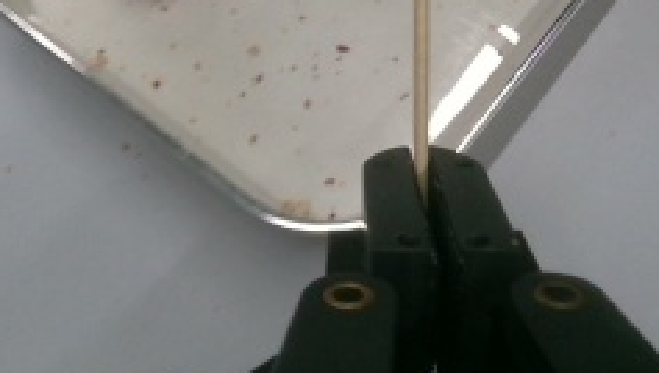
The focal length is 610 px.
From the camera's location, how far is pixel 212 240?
14.9cm

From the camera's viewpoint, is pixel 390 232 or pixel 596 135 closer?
pixel 390 232

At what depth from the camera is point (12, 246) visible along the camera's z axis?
0.498 feet

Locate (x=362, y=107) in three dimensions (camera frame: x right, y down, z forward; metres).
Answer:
(0.009, -0.021, 0.158)

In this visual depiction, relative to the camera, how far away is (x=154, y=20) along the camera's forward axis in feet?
0.57

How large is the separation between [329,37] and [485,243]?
10.5cm

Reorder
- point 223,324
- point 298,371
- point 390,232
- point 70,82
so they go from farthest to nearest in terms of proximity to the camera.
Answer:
point 70,82 → point 223,324 → point 390,232 → point 298,371

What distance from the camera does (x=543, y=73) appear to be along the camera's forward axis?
6.38 inches

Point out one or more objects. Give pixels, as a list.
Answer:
- white tray (546, 9)

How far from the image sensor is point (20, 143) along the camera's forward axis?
0.536 feet

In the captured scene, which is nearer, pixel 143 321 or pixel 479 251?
pixel 479 251

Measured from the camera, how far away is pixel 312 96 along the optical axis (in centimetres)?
16.0

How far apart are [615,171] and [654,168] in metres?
0.01

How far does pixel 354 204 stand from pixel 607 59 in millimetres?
83

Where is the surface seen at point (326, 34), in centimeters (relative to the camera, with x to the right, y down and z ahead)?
(-0.1, -4.3, 16.8)

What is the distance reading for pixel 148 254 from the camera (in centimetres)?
14.9

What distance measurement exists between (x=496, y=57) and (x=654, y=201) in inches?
2.17

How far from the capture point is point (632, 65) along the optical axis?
0.531ft
